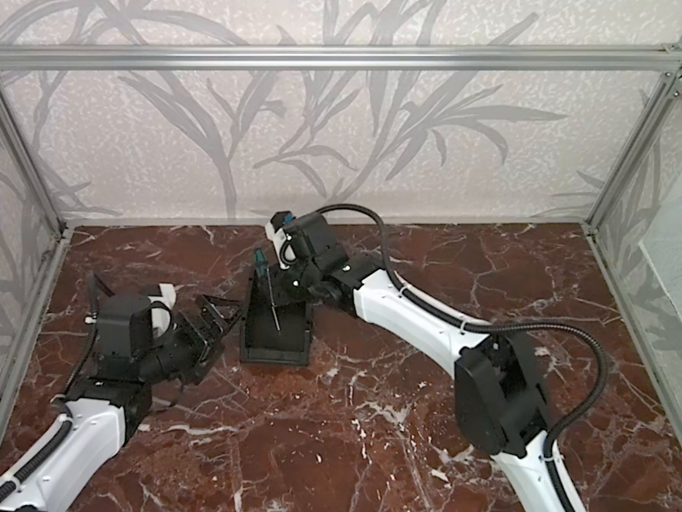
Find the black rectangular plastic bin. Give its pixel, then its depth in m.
(293, 354), 0.980 m
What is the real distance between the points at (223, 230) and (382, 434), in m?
0.56
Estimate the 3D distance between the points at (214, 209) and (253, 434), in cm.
53.1
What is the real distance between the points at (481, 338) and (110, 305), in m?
0.43
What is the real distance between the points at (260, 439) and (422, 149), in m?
0.64
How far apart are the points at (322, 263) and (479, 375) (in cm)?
28.8
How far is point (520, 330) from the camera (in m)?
0.62
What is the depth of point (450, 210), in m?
1.27
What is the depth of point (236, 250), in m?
1.19
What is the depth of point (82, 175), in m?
1.18
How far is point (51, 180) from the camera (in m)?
1.18
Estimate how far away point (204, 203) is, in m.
1.25
